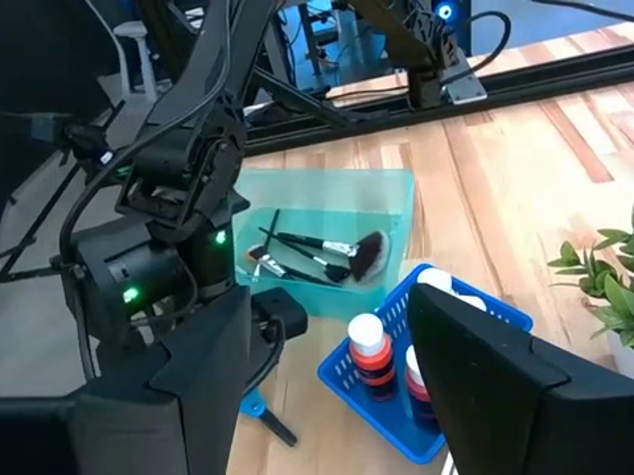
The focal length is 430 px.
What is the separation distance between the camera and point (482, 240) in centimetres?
50.2

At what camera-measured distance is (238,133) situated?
321 mm

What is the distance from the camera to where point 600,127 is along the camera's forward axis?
1.935 feet

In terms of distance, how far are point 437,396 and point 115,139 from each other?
3.235 m

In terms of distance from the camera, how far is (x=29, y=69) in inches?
108.12

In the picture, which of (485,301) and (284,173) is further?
(284,173)

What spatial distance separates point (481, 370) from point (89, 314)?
27.9 centimetres

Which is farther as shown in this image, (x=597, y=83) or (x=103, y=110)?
(x=103, y=110)

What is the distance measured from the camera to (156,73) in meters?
2.240

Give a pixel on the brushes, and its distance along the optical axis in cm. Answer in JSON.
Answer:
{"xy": [320, 257], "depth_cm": 53.6}

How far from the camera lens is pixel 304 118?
2.493 feet

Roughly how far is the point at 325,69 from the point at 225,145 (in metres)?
2.637

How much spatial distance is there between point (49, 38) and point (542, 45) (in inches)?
130.44

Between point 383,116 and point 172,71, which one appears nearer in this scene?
point 172,71

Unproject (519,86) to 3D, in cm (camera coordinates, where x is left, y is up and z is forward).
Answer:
(-31.5, 23.6, 68.0)

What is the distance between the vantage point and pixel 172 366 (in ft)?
0.214

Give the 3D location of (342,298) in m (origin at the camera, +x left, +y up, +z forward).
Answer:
(-0.025, -0.061, 0.431)

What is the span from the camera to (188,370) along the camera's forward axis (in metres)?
0.065
